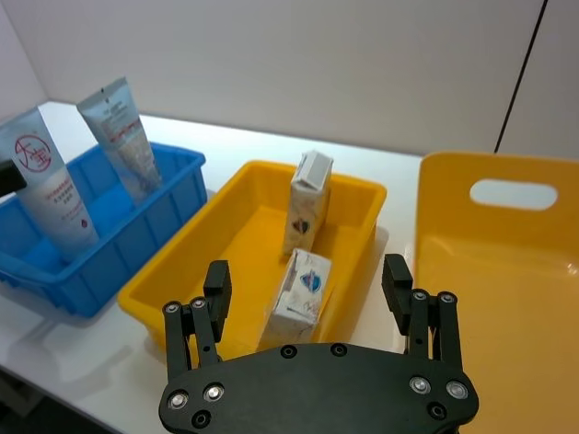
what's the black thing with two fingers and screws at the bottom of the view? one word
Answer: gripper
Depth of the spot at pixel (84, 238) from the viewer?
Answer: 41.8 cm.
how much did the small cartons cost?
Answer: can't tell from the photo
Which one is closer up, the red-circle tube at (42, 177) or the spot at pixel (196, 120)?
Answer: The red-circle tube at (42, 177).
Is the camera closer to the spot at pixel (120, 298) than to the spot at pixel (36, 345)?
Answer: Yes.
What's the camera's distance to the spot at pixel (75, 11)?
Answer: 63.0 cm.
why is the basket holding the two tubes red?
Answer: it's actually blue
